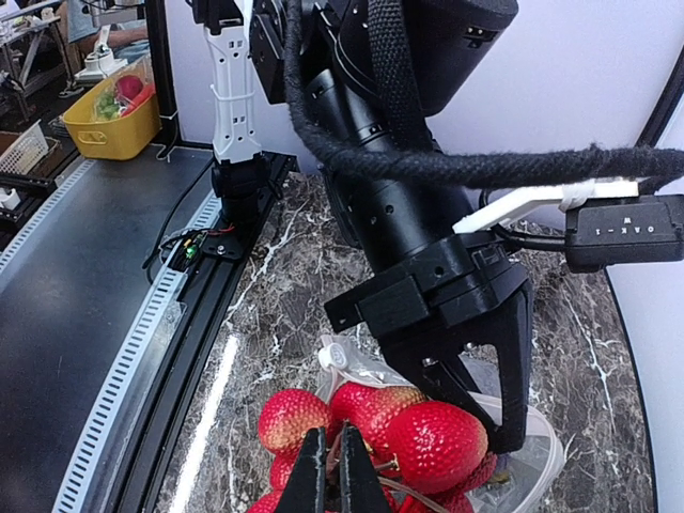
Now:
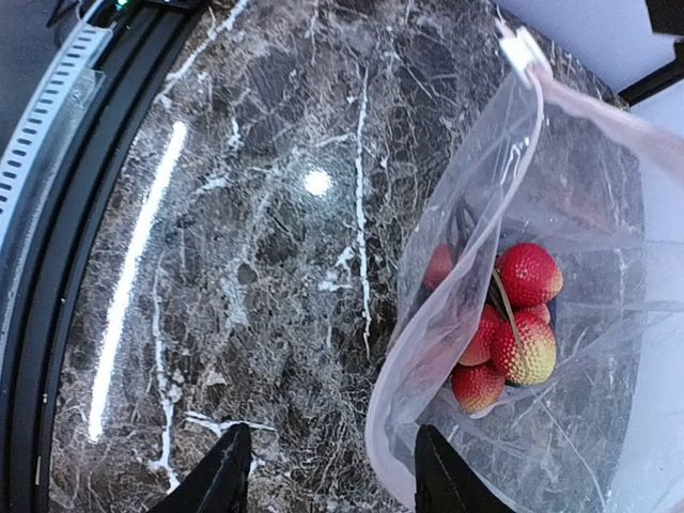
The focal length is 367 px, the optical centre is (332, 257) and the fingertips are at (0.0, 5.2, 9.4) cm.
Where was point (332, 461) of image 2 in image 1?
out of view
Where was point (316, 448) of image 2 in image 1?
out of view
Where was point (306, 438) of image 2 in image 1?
out of view
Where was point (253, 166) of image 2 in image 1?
[290, 364]
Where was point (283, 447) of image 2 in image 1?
out of view
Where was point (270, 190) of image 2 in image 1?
[302, 379]
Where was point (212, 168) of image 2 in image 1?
[263, 367]
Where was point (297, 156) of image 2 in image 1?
[317, 356]
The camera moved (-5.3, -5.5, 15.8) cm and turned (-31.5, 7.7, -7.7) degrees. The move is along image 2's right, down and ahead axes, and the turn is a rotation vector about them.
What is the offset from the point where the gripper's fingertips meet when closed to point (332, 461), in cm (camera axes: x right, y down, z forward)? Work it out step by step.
In image 1: out of view, so can't triangulate
Depth by eye ≈ 27.5 cm
Right of the camera ≈ 0.1 cm
Down from the camera ≈ 17.1 cm
From the fingertips = (right, down, depth) − fingertips = (0.1, 17.1, 27.5) − (0.0, 5.2, 9.4) = (0.1, 11.9, 18.1) cm
Is that point where the fingertips would close? no
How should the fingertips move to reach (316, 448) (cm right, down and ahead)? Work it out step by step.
In image 1: out of view, so can't triangulate
Depth by eye ≈ 27.3 cm
Right of the camera ≈ -1.2 cm
Down from the camera ≈ 15.7 cm
From the fingertips = (right, down, depth) − fingertips = (-1.2, 15.7, 27.3) − (0.0, 5.2, 9.4) = (-1.2, 10.5, 17.9) cm
Is that point where the fingertips would close? no
